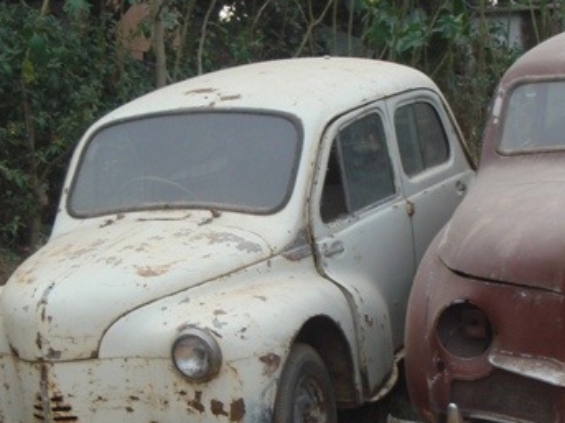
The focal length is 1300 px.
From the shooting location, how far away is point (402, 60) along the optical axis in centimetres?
1046

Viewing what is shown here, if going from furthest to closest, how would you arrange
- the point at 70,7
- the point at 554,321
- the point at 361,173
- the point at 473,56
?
the point at 473,56, the point at 70,7, the point at 361,173, the point at 554,321

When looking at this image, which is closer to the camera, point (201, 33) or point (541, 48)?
point (541, 48)

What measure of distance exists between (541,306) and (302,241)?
1.43 metres

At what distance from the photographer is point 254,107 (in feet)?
21.1

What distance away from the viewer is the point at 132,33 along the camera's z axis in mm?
9648

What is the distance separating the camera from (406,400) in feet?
23.2

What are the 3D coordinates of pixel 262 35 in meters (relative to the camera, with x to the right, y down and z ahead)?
(-0.16, -1.47, 10.83)

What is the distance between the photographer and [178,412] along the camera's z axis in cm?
527

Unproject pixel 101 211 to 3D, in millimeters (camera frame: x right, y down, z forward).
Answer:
(-887, 0, 6412)

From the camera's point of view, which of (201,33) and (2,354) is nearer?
(2,354)

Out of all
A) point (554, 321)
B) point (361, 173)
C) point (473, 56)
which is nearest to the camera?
point (554, 321)

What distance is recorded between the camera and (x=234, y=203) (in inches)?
242

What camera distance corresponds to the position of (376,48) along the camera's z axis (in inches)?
405

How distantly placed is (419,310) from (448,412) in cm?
47

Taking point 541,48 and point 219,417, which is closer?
point 219,417

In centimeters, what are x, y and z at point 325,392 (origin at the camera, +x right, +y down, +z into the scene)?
(19, 82, 585)

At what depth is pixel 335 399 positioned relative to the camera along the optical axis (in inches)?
238

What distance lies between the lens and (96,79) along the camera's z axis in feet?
31.4

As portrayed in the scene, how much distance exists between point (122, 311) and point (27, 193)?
414 centimetres

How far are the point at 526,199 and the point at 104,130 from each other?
238cm

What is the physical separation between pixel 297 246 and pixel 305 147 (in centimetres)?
52

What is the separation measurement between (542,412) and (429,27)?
5.51m
